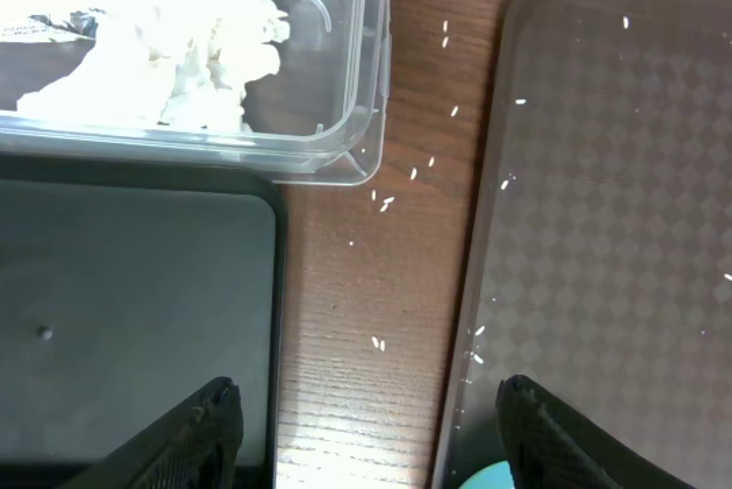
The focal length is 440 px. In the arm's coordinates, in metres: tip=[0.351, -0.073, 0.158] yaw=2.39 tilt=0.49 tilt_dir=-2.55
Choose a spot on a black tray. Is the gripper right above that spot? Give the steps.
Black tray: at (113, 255)
Where the gripper would land: (330, 305)
Gap right in the picture ~ -0.119 m
Gap up in the picture ~ 0.028 m
Picture right, in the arm's axes = (cos(yaw), sin(yaw)) = (cos(2.39), sin(2.39)) = (-0.731, 0.683)
Picture up, in the arm's axes = (-sin(yaw), cos(yaw)) = (-0.683, -0.731)
Move = gap right * picture right + gap up * picture up = -0.119 * (-0.731, 0.683) + 0.028 * (-0.683, -0.731) = (0.068, -0.102) m
Goal = tip + move = (0.351, -0.073) + (0.068, -0.102) = (0.419, -0.175) m
Length of the move = sqrt(0.068**2 + (-0.102)**2) = 0.123 m
Lined up (within 0.02 m)? 0.123 >= 0.02, so no
